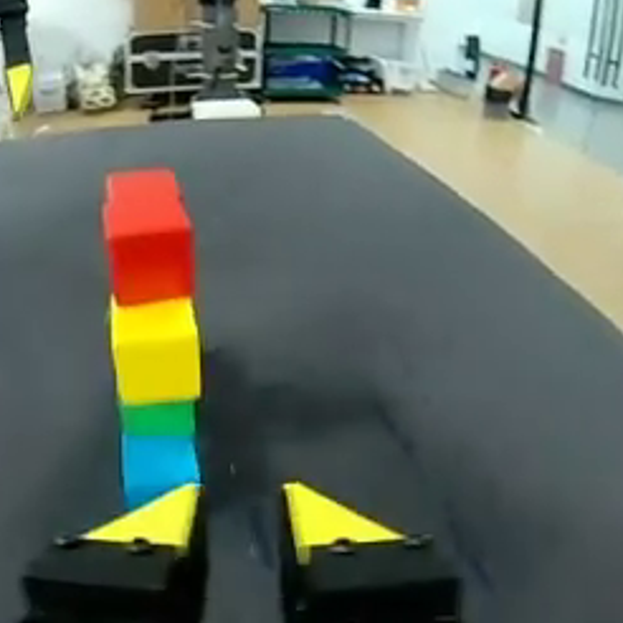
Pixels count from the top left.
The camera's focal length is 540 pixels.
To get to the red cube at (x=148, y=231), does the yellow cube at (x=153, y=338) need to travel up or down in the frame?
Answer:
up
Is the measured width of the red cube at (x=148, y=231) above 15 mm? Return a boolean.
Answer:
true
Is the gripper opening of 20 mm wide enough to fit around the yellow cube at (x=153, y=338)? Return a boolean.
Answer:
false
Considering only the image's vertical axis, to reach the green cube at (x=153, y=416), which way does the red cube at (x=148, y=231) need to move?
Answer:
down
